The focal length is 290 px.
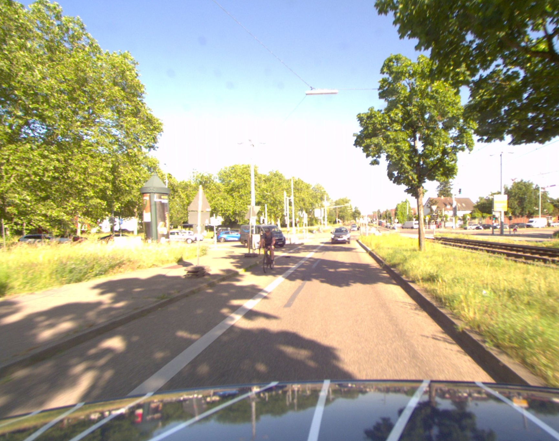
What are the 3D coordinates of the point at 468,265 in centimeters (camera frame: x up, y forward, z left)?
(-152, 900, -645)

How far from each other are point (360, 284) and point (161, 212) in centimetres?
1629

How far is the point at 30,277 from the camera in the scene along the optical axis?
8.95 m

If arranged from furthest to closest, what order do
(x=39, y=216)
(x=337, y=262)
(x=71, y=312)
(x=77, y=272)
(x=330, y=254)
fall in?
(x=39, y=216) > (x=330, y=254) > (x=337, y=262) > (x=77, y=272) > (x=71, y=312)

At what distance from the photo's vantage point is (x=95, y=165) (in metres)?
23.0

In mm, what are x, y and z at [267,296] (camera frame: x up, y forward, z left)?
(-1953, 7611, 231)

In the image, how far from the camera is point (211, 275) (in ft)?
36.0

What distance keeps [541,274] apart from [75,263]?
12856 mm

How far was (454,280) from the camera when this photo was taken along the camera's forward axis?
667cm

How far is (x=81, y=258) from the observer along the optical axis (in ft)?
31.7

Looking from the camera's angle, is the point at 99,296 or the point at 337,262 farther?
the point at 337,262

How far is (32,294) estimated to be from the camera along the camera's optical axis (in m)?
8.44

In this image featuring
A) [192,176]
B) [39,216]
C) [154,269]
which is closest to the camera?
[154,269]

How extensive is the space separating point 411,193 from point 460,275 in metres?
7.03

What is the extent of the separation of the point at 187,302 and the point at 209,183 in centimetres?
6121

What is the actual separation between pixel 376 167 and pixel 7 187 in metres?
21.6

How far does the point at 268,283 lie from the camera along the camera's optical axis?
9364 millimetres

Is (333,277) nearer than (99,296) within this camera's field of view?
No

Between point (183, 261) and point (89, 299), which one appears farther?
point (183, 261)

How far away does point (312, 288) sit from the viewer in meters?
8.07

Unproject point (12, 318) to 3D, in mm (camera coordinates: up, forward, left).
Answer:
(-1884, 6458, 4940)

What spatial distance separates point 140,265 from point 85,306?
4.98m

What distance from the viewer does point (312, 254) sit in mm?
18551
